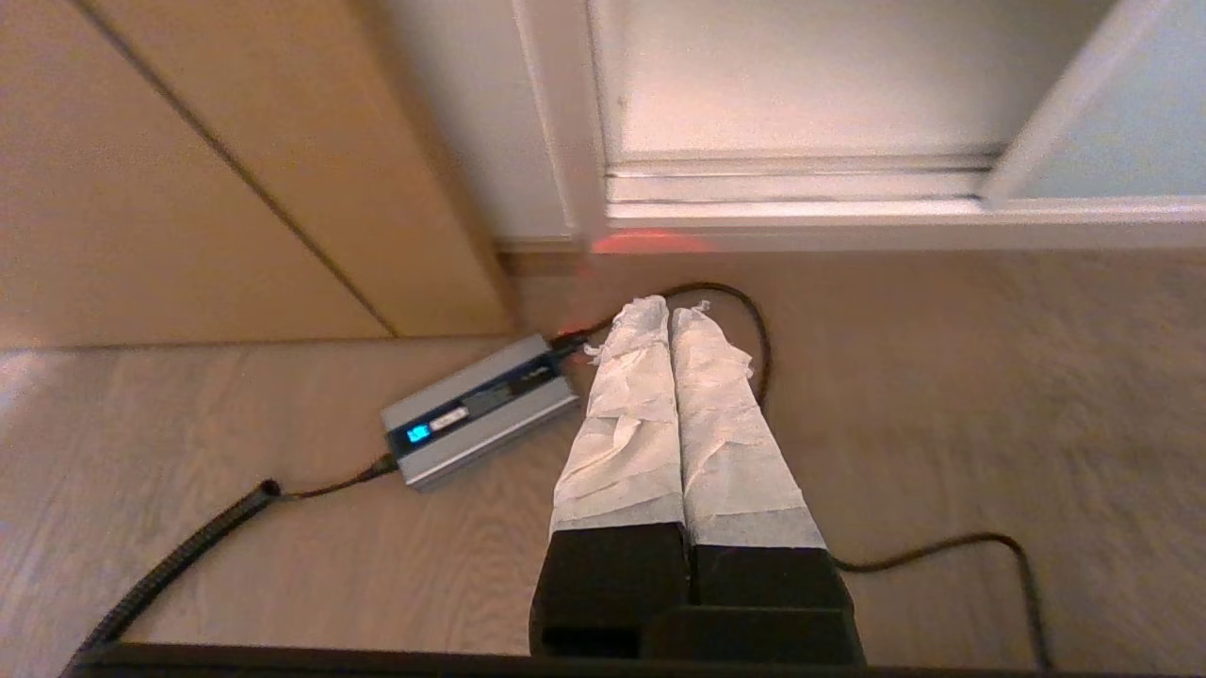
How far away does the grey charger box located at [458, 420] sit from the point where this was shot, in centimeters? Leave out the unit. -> 71.1
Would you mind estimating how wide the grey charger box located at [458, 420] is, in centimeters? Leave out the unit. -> 10.5
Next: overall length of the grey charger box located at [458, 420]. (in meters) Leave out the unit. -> 0.212
